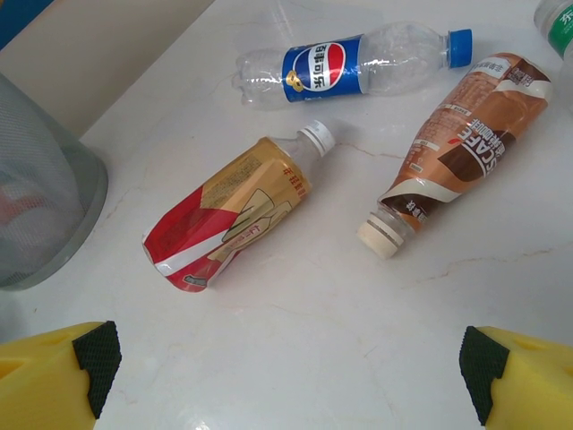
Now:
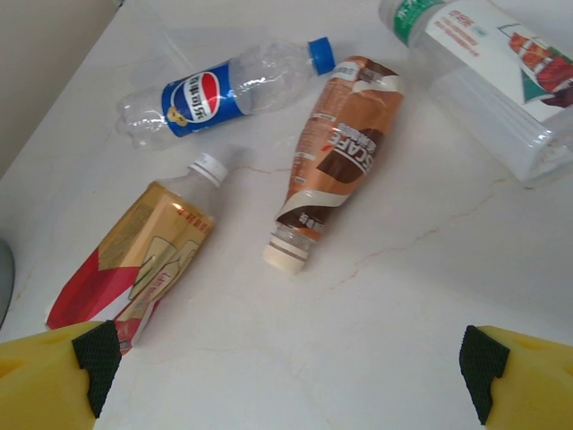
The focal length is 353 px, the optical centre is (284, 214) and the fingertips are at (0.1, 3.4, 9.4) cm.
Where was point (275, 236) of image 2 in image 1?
[375, 216]
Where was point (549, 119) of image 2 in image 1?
out of view
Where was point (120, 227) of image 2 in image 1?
[227, 172]
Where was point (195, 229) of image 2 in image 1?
[294, 192]
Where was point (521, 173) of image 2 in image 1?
out of view
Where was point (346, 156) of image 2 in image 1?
[473, 154]
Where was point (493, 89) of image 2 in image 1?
out of view
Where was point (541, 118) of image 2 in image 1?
out of view
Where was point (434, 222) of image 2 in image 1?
[549, 243]
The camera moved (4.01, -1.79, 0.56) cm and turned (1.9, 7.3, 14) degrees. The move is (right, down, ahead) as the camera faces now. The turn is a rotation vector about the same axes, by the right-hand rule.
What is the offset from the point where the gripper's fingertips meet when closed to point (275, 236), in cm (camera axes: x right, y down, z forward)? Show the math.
Same point in image 1: (375, 216)
Lens distortion: small
Corrected for the turn = (375, 216) rotated by (-1.9, -7.3, -14) degrees = (328, 211)
Disparity in x = 328 - 275 = 53 px
Pixels from centre = 328 - 284 = 44 px
Depth = (focal length * move right - pixels from centre * move ahead) / disparity = (353 * 4.01 - 44 * 0.56) / 53 = (1415.53 - 24.64) / 53 = 1390.89 / 53 = 26.2 cm
Right of the camera = (x - centre x) * depth / focal length = (275 - 284) * 26.2 / 353 = -0.7 cm
Down from the camera = (y - centre y) * depth / focal length = (236 - 214) * 26.2 / 353 = 1.6 cm
From the fingertips = (right, down, depth) - fingertips = (-0.7, 1.6, 26.2) - (0.1, 3.4, 9.4) = (-0.8, -1.8, 16.8) cm
If I closed now, would that point be between the fingertips? no
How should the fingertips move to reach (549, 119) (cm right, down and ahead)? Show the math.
Same point in image 1: out of view, so can't triangulate
Depth by eye: about 18.1 cm
Right of the camera: about 13.8 cm
Down from the camera: about -5.0 cm
From the fingertips = (right, down, depth) - fingertips = (13.8, -5.0, 18.1) - (0.1, 3.4, 9.4) = (13.7, -8.4, 8.7) cm
If I closed now, would that point be between the fingertips? no
